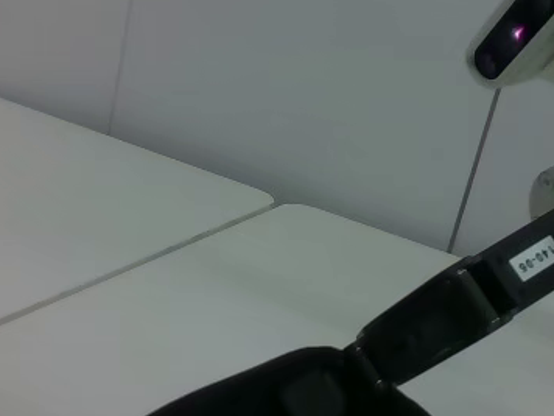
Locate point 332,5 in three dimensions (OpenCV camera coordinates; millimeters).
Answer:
(50, -183, 861)

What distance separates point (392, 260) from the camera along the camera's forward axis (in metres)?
0.798

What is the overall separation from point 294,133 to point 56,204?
0.852 ft

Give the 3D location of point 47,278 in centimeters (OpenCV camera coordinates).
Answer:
(-14.8, 4.5, 60.8)

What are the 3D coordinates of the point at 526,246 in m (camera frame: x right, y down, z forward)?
(0.105, 0.016, 0.403)

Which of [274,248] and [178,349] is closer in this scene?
[178,349]

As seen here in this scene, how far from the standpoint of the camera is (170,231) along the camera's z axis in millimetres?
744

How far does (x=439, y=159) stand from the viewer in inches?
33.64

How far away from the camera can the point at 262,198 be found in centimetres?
88.3

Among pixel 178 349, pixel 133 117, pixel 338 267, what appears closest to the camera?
pixel 178 349

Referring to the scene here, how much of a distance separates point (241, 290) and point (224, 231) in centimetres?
12.4

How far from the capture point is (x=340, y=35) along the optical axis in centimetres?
86.4

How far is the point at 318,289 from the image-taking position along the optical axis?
697 mm

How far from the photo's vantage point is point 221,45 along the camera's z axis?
0.912 metres

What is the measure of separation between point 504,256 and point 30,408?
236 millimetres

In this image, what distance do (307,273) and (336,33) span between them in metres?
0.254

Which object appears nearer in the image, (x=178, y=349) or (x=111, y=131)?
(x=178, y=349)

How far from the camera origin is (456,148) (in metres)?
0.846

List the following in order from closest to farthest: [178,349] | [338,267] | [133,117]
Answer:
[178,349] < [338,267] < [133,117]

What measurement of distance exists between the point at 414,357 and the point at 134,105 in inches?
23.95

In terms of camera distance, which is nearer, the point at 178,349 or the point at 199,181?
the point at 178,349

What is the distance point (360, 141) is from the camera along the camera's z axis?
0.880m

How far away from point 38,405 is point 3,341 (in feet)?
0.213
